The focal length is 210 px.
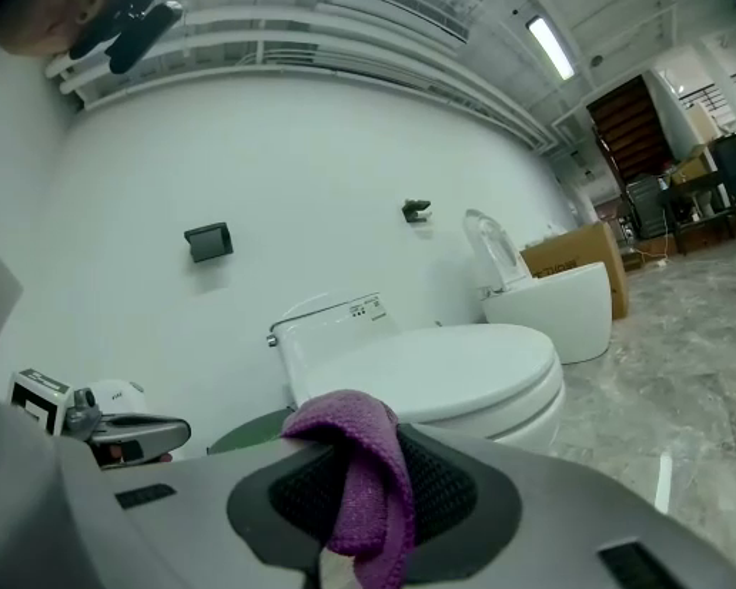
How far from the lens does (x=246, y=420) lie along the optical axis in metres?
0.739

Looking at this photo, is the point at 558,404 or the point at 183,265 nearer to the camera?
the point at 558,404

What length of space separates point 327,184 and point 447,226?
2.802ft

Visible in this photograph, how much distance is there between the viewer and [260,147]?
1.046 meters

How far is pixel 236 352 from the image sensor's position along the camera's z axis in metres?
0.794

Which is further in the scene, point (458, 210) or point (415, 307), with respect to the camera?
point (458, 210)

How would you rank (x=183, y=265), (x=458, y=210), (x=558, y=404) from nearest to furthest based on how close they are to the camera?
(x=558, y=404), (x=183, y=265), (x=458, y=210)

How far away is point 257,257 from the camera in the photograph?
0.919 m

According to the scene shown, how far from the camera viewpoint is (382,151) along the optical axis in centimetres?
139.7

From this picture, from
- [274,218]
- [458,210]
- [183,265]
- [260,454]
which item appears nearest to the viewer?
[260,454]

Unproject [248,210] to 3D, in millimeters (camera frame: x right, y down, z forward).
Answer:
(-572, -413, 949)

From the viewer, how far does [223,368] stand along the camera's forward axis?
75.8 cm

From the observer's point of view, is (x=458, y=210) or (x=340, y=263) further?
(x=458, y=210)

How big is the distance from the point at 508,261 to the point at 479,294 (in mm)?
283

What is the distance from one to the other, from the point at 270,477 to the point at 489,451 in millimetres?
83

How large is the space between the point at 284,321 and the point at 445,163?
1862 millimetres

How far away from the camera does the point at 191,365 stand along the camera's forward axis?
71.0 cm

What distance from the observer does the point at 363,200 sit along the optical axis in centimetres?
122.0

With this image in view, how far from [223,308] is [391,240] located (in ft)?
3.034

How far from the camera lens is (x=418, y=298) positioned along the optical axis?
1.207 m

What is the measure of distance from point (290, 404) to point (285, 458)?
2.961 ft

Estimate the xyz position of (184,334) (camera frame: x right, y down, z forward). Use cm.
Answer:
(-75.5, 14.8, 72.8)

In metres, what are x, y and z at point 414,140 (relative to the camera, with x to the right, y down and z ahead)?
(0.369, -1.284, 1.583)
